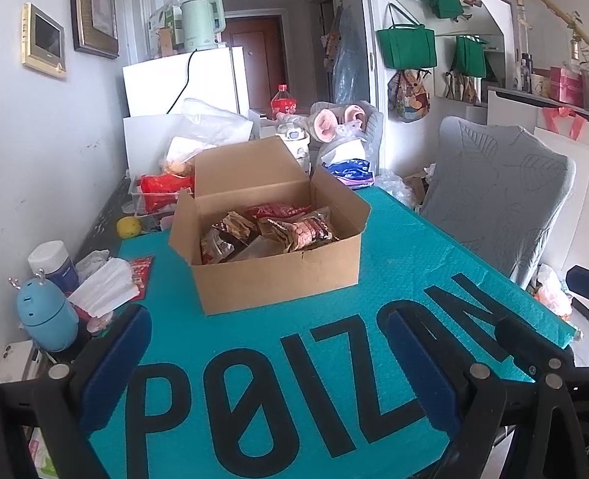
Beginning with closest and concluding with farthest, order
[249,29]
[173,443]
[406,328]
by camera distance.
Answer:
[406,328]
[173,443]
[249,29]

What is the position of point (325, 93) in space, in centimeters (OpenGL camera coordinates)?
(36.2, 156.1, -300.6)

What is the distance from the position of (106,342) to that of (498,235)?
73.7 cm

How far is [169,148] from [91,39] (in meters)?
0.519

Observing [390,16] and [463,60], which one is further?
[463,60]

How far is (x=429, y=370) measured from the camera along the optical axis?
8.1cm

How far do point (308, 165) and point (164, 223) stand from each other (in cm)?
39.4

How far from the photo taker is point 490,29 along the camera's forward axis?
1.905 m

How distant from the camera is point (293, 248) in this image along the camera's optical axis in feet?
1.301

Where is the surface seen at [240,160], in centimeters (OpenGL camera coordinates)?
(-12.6, 18.5, -68.5)

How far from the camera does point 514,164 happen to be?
1.855 feet

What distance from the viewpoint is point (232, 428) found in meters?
0.261

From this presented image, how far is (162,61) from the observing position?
0.976m

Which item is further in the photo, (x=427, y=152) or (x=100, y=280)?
(x=427, y=152)

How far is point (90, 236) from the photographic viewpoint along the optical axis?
2.159ft

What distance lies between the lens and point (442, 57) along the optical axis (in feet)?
6.584

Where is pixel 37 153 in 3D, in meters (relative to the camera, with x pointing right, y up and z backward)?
(-0.538, 0.175, -0.451)

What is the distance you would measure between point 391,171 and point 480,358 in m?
2.066

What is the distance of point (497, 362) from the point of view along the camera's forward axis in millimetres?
289

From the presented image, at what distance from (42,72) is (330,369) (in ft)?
2.652

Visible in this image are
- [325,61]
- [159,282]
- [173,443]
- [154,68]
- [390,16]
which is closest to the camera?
[173,443]

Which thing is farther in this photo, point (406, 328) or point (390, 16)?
point (390, 16)

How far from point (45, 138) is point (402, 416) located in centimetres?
81.1
